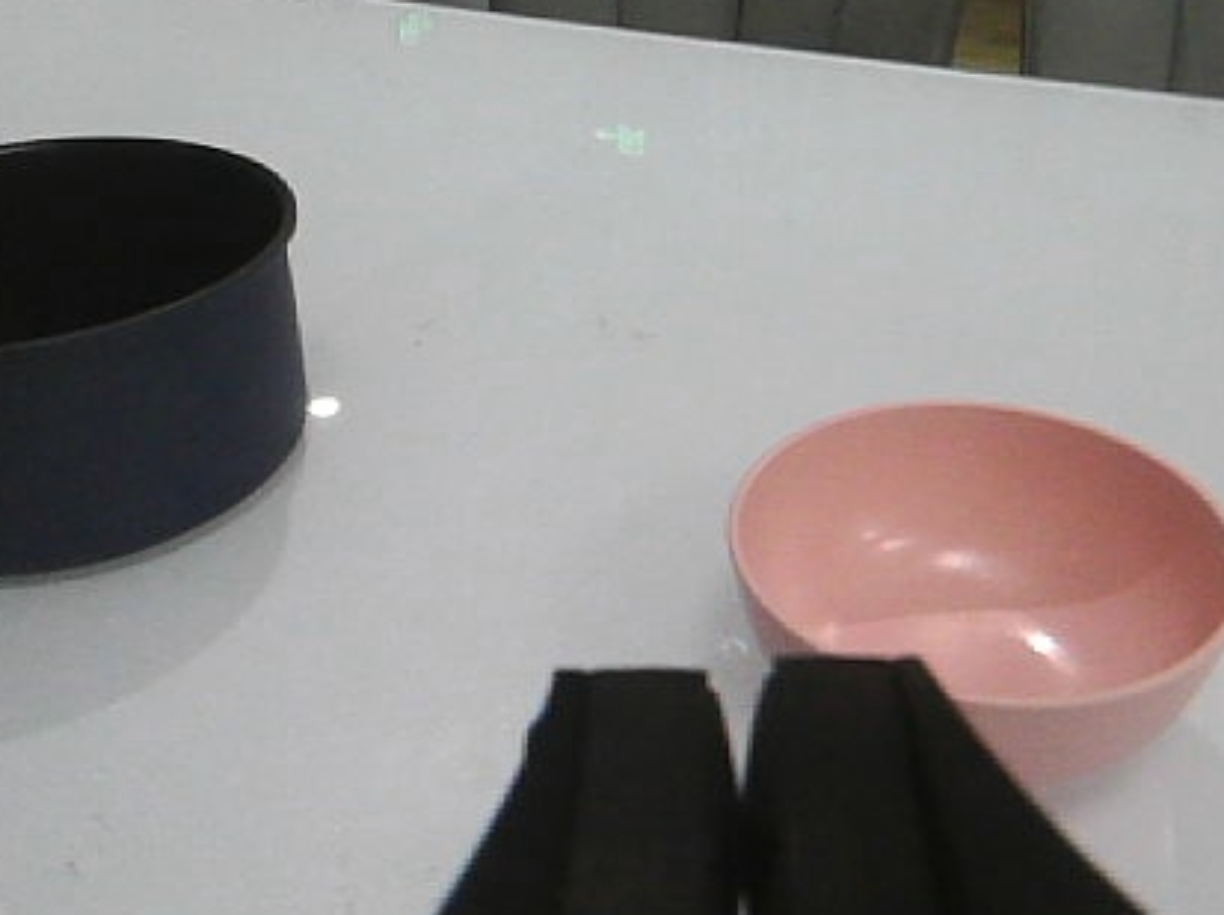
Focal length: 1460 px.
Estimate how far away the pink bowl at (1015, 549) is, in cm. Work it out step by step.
True size: about 13.4 cm
Edge pixels: (772, 453), (1201, 680)
Apparent size = sqrt((1201 - 772)^2 + (680 - 453)^2) = 485 px
Depth = focal length * true size / apparent size = 1460 * 13.4 / 485 = 40.3 cm
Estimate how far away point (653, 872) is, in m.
0.09
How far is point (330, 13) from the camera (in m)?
1.00
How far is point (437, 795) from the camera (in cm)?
38.3
